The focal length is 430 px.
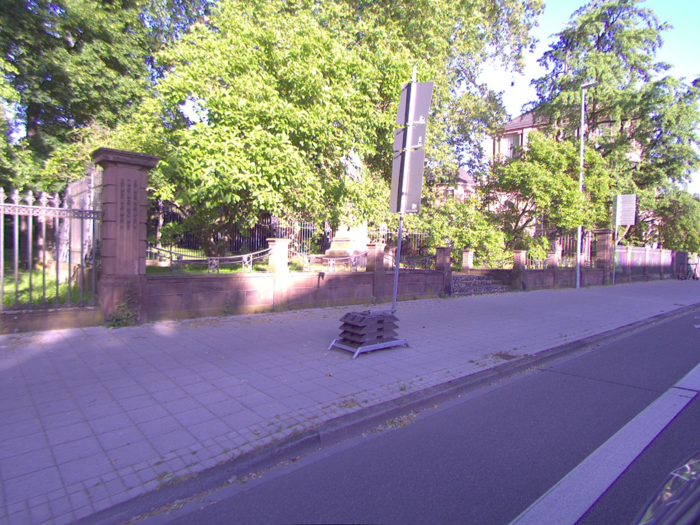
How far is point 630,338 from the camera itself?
27.0ft

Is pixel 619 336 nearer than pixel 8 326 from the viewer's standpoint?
No

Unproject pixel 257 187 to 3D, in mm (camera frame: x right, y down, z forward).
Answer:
(-1546, -1195, 7161)

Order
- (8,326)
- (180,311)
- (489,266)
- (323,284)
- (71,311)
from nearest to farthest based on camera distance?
(8,326) < (71,311) < (180,311) < (323,284) < (489,266)

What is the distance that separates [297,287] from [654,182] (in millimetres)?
27639

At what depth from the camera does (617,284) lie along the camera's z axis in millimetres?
21694

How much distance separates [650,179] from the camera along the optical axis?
2898cm

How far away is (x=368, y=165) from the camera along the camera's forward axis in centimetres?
1197

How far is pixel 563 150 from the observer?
67.0 feet

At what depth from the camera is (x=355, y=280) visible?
34.8ft

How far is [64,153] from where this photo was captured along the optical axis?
33.7 ft

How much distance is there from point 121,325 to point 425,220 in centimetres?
3171

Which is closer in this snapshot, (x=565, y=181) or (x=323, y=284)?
(x=323, y=284)

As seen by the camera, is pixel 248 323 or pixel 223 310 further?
pixel 223 310

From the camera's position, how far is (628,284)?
21655 mm

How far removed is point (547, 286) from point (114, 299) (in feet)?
52.9

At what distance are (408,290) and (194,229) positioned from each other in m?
6.17

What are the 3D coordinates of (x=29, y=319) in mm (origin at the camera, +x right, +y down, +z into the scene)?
(-4660, 795, 6155)

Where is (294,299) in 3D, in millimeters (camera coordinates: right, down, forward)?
(-1204, 774, 9357)

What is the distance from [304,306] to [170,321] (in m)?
3.05

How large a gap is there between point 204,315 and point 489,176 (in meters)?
19.6

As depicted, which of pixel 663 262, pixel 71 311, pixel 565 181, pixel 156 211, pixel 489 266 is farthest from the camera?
pixel 663 262

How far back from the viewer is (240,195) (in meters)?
6.90
